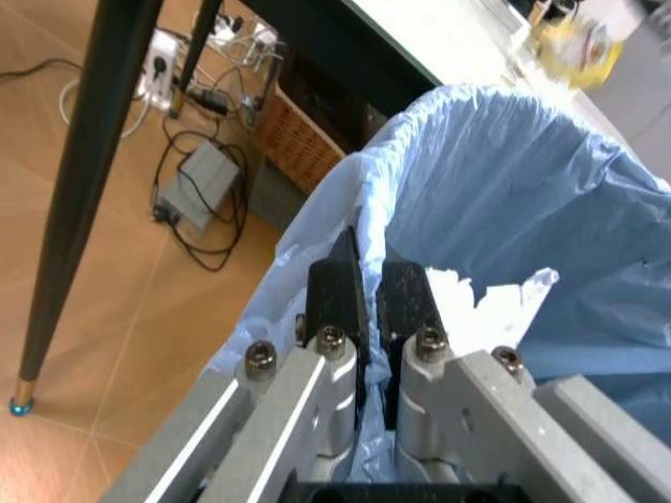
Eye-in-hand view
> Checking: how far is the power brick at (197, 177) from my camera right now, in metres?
1.027 metres
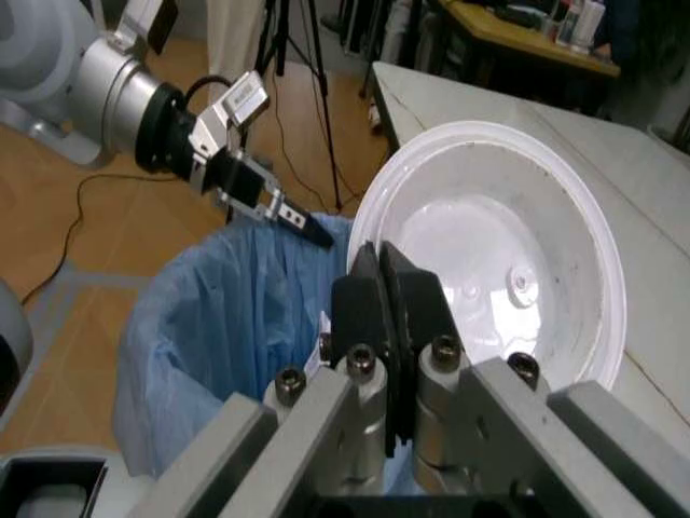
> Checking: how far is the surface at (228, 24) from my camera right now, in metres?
1.178 metres
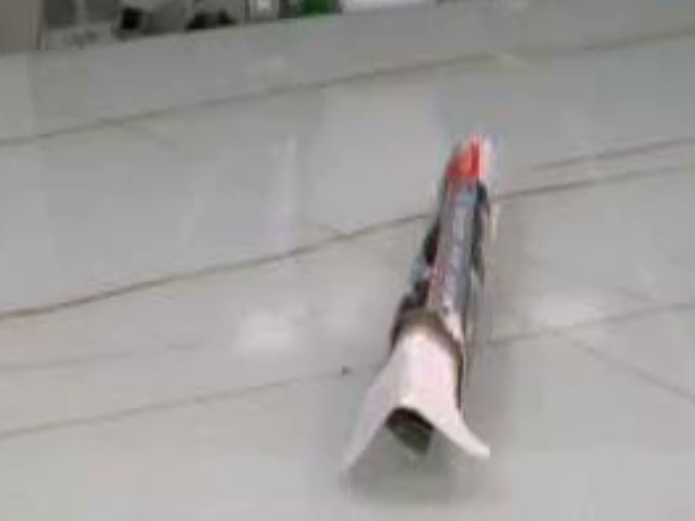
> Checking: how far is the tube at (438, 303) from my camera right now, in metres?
0.311 metres
